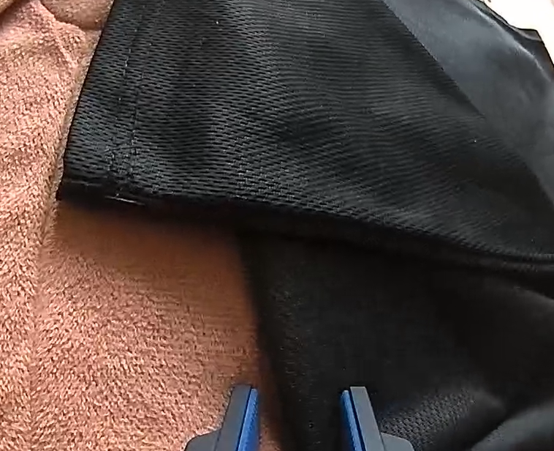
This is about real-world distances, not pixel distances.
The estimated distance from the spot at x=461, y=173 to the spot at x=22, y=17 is 17.7 cm.
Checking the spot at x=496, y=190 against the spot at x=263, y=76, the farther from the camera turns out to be the spot at x=496, y=190.
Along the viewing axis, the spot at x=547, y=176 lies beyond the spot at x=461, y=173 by 5.7 cm.
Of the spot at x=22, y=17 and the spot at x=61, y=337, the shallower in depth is the spot at x=61, y=337.
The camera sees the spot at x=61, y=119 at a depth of 12.6 cm.
